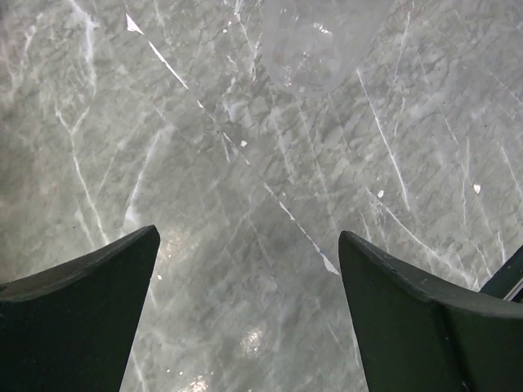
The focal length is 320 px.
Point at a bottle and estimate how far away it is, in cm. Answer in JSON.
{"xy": [315, 40], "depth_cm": 33.5}
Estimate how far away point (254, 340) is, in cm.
27.6
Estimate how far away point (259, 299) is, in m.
0.283
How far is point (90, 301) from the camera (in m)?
0.090
